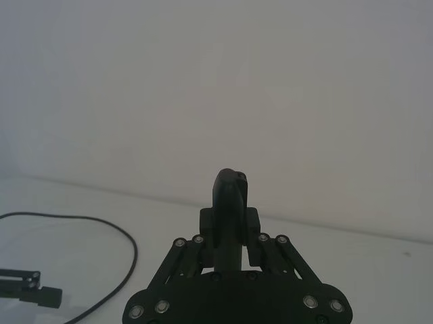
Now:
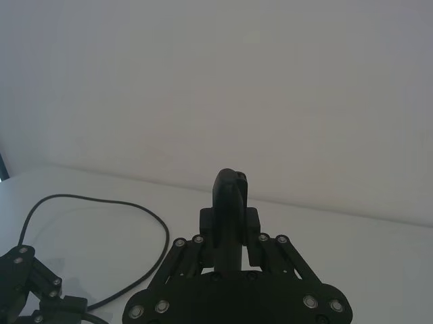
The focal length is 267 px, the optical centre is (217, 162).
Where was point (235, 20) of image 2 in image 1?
[198, 50]
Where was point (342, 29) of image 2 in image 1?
[291, 63]
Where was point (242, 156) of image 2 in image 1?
[207, 173]
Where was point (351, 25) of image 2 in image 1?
[299, 60]
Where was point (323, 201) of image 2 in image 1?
[281, 216]
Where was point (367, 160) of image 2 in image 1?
[318, 178]
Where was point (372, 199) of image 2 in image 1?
[325, 213]
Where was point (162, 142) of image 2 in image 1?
[130, 160]
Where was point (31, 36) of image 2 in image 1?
out of view
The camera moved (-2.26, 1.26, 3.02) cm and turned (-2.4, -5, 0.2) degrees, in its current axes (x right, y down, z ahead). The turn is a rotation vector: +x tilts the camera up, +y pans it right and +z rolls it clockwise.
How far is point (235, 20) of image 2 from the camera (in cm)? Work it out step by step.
Match in image 1: (198, 50)
Lens distortion: small
Corrected for the turn = (198, 50) rotated by (2.4, 5, -0.2) degrees = (221, 37)
Shift in y = 37 − 20 = 17 px
Pixels from centre = 37 − 162 = -125 px
Depth = (focal length × move down − pixels from centre × move ahead) / shift = (267 × 1.26 − (-125) × 3.02) / 17 = (336.42 − (-377.5)) / 17 = 713.92 / 17 = 42.0 cm
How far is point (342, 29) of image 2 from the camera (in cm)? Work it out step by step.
Match in image 1: (291, 63)
Lens distortion: small
Corrected for the turn = (291, 63) rotated by (2.4, 5, -0.2) degrees = (318, 47)
Shift in x = 318 − 342 = -24 px
Pixels from centre = 318 − 217 = 101 px
Depth = (focal length × move right − pixels from centre × move ahead) / shift = (267 × (-2.26) − 101 × 3.02) / (-24) = (-603.42 − 305.02) / (-24) = -908.44 / (-24) = 37.9 cm
